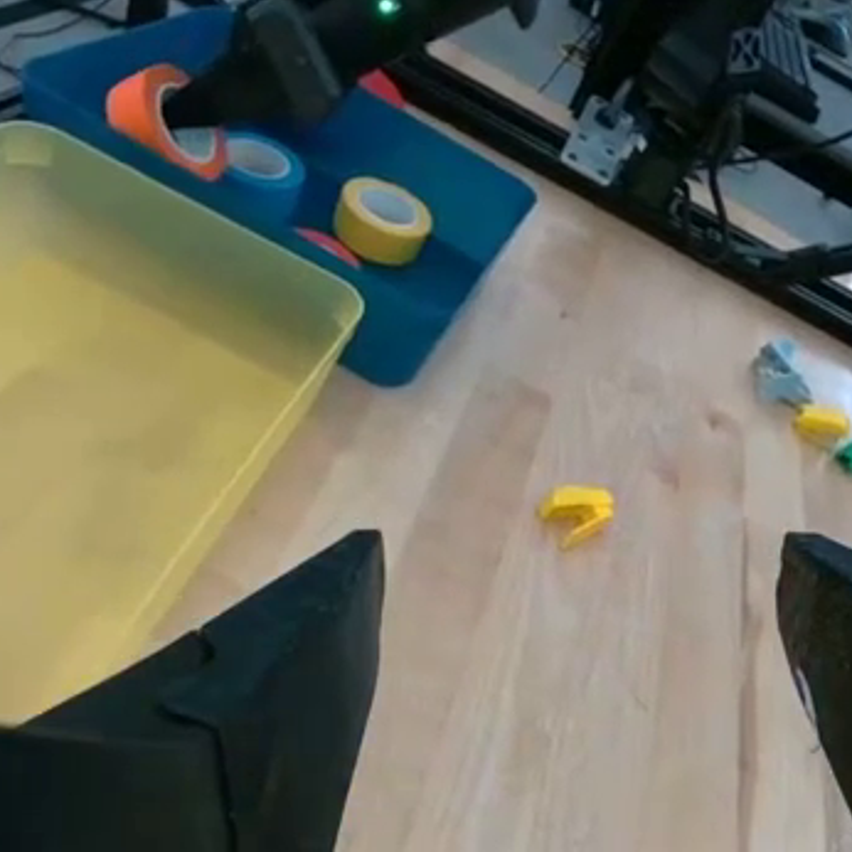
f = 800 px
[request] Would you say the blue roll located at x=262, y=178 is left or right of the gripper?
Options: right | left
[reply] left
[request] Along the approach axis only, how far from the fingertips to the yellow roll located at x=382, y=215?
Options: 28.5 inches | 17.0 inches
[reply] 17.0 inches
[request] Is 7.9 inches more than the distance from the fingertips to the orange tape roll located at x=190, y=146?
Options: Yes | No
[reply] No
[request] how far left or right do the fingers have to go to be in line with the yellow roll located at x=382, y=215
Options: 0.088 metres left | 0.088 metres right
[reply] 0.088 metres left
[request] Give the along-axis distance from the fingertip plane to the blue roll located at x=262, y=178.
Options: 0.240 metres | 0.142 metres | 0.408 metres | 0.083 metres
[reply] 0.408 metres
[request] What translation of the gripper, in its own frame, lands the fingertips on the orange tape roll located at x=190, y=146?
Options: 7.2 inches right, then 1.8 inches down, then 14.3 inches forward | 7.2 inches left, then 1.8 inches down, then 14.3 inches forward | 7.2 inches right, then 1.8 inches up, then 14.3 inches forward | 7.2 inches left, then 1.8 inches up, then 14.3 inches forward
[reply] 7.2 inches left, then 1.8 inches up, then 14.3 inches forward
